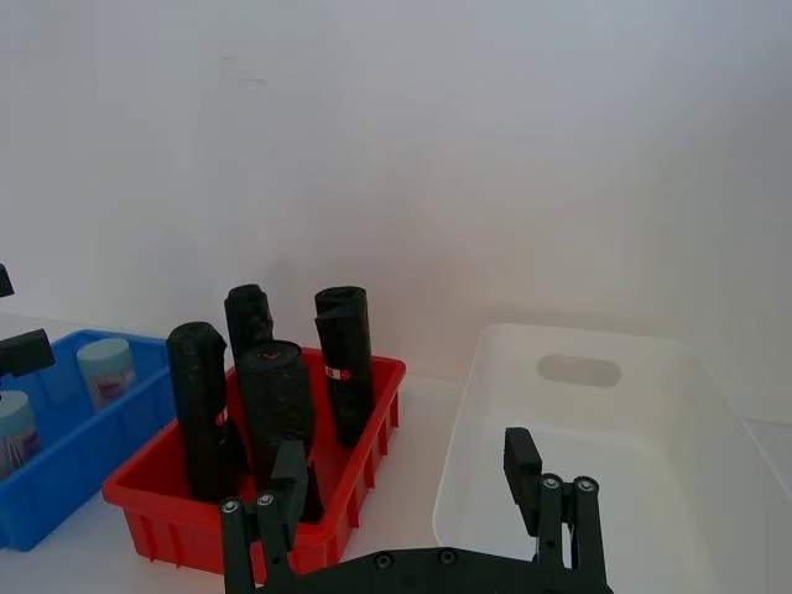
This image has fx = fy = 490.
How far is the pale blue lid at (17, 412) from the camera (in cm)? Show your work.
Real size ~ 3.8 cm
Edge pixels: (17, 391), (17, 433)
Apparent size = 433 - 391 = 42 px
Distance = focal length * real size / apparent size = 490 * 3.8 / 42 = 44.3 cm
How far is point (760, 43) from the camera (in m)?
0.41
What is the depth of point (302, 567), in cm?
33.2
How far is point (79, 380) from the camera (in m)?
0.58
